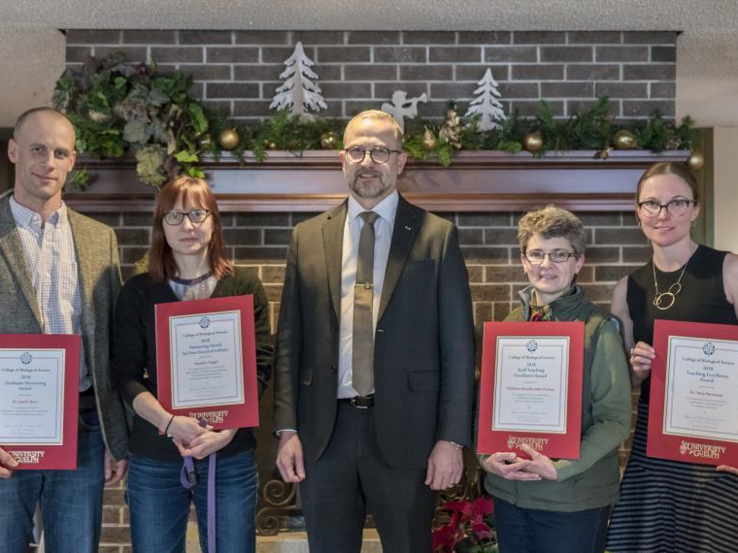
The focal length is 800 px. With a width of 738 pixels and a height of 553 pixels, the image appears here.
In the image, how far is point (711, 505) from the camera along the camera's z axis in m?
2.14

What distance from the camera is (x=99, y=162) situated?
338 cm

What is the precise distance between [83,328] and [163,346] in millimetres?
304

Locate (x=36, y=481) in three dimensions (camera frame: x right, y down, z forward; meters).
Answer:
(-0.95, 0.59, 2.27)

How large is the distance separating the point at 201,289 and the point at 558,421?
3.53ft

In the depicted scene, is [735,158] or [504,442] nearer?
[504,442]

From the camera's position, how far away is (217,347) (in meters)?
2.21

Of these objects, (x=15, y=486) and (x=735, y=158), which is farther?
(x=735, y=158)

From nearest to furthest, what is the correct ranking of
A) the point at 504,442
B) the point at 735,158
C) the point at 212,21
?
the point at 504,442 → the point at 212,21 → the point at 735,158

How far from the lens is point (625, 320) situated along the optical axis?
2.38 m

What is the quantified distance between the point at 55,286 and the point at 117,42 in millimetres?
1634

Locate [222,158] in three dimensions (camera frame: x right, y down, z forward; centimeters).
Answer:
(-62, -50, 336)

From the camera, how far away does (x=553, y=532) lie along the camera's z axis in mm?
2077

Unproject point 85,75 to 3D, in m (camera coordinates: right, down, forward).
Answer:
(-1.19, -0.85, 3.33)

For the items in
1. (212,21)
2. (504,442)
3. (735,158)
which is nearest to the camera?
(504,442)

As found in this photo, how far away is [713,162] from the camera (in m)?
6.49

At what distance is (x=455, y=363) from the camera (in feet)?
7.30

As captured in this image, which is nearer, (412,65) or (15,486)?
(15,486)

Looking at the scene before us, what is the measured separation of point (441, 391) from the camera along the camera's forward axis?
224 cm

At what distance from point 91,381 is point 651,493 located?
5.39 ft

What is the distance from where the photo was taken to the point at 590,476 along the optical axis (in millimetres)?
2107

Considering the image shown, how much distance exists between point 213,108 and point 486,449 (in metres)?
2.12

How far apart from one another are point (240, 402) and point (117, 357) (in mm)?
406
